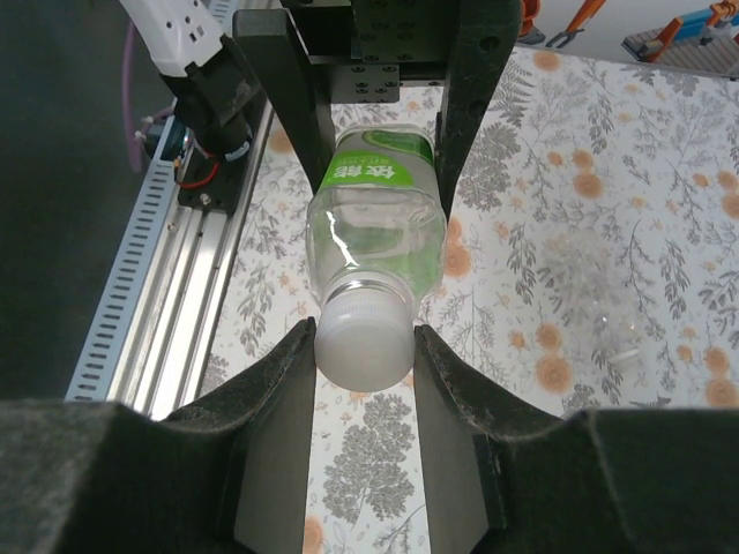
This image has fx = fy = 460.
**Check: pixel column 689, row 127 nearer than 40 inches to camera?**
yes

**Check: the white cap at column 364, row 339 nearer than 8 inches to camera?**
yes

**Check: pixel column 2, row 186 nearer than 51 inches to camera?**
yes

